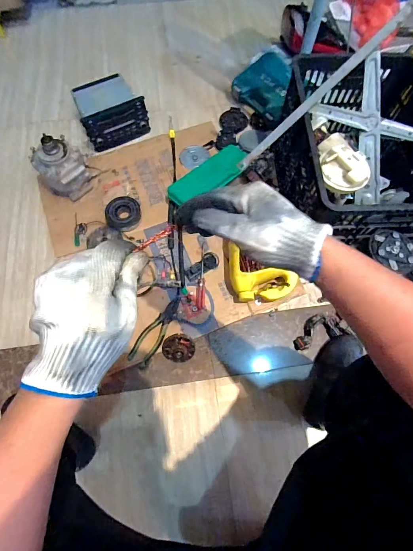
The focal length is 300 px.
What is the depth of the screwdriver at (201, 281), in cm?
85.3
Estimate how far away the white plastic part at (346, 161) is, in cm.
70.8
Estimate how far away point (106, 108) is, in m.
0.97
